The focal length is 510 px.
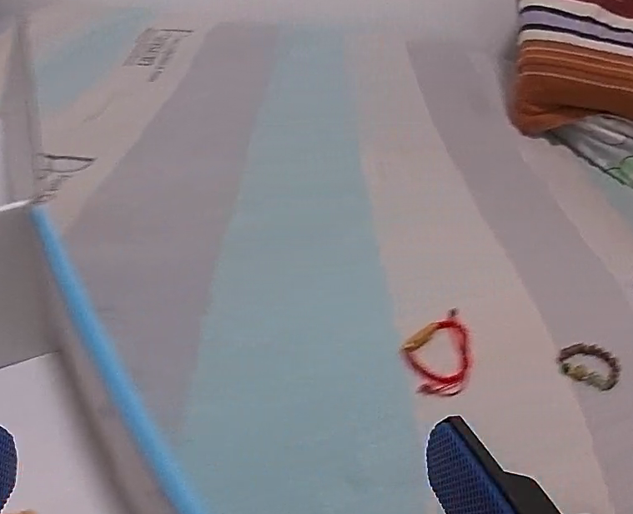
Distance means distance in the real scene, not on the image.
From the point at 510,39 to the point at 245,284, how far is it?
1127 mm

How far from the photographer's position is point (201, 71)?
0.879 metres

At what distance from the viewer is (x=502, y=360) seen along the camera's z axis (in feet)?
1.273

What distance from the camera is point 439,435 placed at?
10.7cm

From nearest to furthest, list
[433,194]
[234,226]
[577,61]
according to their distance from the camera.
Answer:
[234,226]
[433,194]
[577,61]

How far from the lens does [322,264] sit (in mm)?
459

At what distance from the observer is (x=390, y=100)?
0.886m

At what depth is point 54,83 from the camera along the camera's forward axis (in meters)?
0.772

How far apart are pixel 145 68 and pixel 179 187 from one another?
45.3cm

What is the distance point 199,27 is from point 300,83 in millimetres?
348

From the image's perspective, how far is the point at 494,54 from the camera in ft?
3.974

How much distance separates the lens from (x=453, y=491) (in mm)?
98

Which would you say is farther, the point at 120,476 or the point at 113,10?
the point at 113,10

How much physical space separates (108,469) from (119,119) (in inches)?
22.22

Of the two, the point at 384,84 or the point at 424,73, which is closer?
the point at 384,84

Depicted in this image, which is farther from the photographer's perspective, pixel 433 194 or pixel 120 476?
pixel 433 194

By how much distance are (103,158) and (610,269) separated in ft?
2.078

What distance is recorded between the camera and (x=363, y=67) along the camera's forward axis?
3.272 ft

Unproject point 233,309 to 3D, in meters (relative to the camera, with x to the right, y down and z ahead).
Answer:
(-0.063, 0.040, 0.387)

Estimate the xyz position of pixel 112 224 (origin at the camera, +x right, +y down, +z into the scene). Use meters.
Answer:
(-0.192, -0.032, 0.458)

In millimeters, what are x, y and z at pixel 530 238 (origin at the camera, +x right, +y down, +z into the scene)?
(257, -25, 578)

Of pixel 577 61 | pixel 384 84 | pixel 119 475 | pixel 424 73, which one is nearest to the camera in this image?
pixel 119 475

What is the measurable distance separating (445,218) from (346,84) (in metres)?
0.441
